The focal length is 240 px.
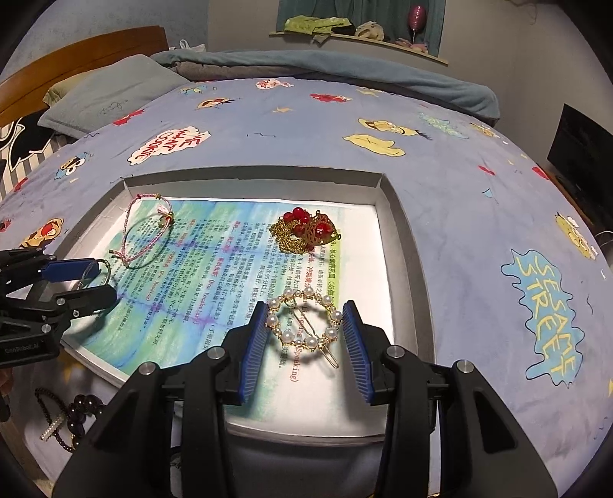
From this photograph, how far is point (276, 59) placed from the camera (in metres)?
0.82

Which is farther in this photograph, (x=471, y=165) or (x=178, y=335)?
(x=471, y=165)

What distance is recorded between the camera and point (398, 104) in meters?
0.63

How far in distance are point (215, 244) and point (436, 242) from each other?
0.618 ft

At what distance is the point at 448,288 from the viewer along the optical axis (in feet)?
0.50

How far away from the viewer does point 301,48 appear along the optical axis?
1474mm

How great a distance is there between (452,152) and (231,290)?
1.475 feet

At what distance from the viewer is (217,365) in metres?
0.07

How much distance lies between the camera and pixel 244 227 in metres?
0.19

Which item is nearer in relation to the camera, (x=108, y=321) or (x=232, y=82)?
(x=108, y=321)

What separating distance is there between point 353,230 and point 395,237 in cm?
4.1

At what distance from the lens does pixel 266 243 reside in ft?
0.59

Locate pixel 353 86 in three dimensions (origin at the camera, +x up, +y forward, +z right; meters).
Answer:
(0.677, 0.784, 0.206)

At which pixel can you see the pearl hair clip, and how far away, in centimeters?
(305, 324), 13.1 centimeters

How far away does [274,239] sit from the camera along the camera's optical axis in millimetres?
184

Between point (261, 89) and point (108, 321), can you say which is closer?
point (108, 321)

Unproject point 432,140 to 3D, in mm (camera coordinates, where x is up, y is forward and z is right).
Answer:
(228, 394, 266)

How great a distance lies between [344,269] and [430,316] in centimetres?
7.5
